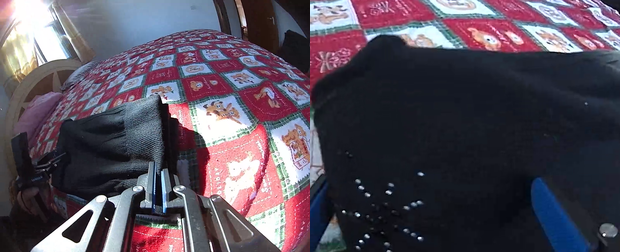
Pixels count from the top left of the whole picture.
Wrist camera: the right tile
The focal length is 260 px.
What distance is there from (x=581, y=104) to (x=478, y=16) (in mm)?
183

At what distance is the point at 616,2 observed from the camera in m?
1.67

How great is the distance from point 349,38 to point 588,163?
214mm

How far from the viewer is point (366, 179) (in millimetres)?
107

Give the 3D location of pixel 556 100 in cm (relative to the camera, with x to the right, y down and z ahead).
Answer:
(5.7, -1.5, 15.2)

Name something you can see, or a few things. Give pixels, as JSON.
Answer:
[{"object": "pants", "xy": [483, 156]}]

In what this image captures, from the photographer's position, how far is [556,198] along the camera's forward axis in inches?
3.84

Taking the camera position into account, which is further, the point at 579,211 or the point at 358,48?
the point at 358,48

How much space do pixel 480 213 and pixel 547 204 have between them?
0.03 metres

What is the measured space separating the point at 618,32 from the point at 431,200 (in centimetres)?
52.2

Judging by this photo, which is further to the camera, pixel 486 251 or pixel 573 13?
pixel 573 13

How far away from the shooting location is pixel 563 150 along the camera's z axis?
13.9cm

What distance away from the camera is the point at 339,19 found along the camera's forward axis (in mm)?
224

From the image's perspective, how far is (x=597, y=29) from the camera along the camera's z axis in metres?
0.41

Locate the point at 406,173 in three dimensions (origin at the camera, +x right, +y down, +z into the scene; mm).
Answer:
(-26, 22, 113)

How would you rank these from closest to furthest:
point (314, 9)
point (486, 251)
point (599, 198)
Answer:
point (486, 251)
point (599, 198)
point (314, 9)

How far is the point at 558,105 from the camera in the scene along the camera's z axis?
5.95 inches

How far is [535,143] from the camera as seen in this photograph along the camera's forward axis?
0.14m
